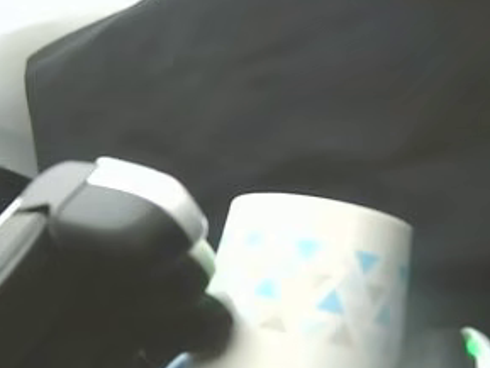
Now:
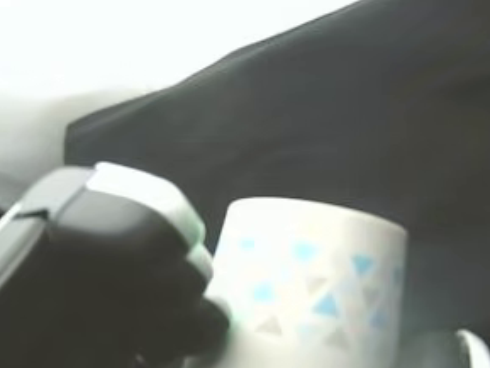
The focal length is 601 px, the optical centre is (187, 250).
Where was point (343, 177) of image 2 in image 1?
[334, 90]
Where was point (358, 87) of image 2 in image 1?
out of view
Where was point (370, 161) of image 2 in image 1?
[365, 70]
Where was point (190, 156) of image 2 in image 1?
[161, 81]
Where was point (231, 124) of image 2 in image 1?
[203, 40]
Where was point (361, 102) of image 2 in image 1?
[351, 0]
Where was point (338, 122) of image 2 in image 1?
[325, 27]
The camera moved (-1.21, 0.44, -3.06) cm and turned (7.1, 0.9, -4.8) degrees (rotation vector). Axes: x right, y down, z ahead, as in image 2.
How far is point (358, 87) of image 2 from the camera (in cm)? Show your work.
In image 1: out of view, so can't triangulate
Estimated depth ≈ 25.1 cm
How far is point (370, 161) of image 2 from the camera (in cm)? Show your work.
In image 1: (365, 70)
Lens distortion: small
With the camera's turn undone = (365, 70) rotated by (-7.1, -0.9, 4.8) degrees = (361, 164)
Disparity in x = 361 - 370 = -9 px, too small to triangulate
Estimated depth ≈ 24.8 cm
